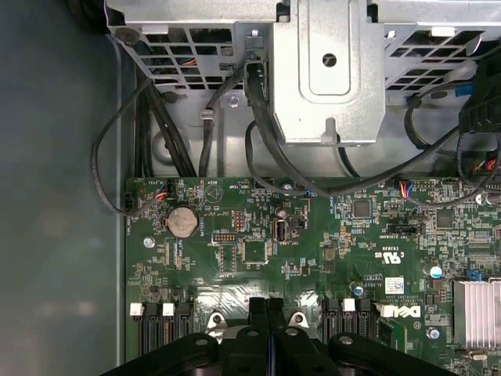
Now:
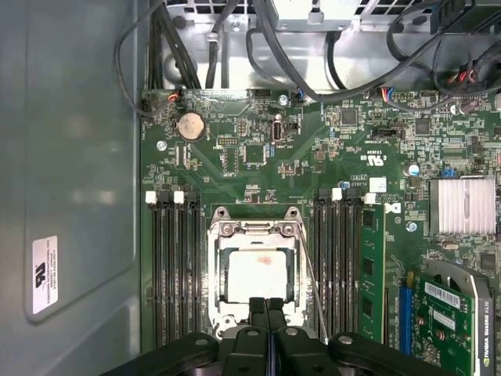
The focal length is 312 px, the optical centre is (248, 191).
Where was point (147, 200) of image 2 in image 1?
[132, 312]
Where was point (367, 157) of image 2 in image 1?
[382, 254]
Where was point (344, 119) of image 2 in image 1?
[357, 211]
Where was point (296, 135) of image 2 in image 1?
[302, 229]
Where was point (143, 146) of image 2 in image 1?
[128, 243]
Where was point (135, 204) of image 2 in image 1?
[119, 311]
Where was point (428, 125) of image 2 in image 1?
[451, 217]
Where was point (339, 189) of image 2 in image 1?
[352, 300]
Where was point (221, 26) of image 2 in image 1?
[217, 102]
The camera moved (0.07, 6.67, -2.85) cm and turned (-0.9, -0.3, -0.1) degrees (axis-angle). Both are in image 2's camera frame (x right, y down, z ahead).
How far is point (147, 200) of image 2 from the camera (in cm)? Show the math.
Same point in image 1: (132, 312)
Lens distortion: small
Without the rotation = (132, 312) rotated by (0.9, 0.3, 0.1) degrees = (134, 306)
Parallax in y = 306 - 200 = 106 px
Pixels from centre = 306 - 191 = 115 px
Depth = (focal length × move down - pixels from centre × move ahead) / parallax = (312 × 6.67 - 115 × (-2.85)) / 106 = (2081.04 - (-327.75)) / 106 = 2408.79 / 106 = 22.7 cm
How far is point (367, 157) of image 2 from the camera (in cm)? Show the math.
Same point in image 1: (382, 254)
Lens distortion: small
Without the rotation = (382, 254) rotated by (0.9, 0.3, 0.1) degrees = (383, 249)
Parallax in y = 249 - 157 = 92 px
Pixels from centre = 249 - 191 = 58 px
Depth = (focal length × move down - pixels from centre × move ahead) / parallax = (312 × 6.67 - 58 × (-2.85)) / 92 = (2081.04 - (-165.3)) / 92 = 2246.34 / 92 = 24.4 cm
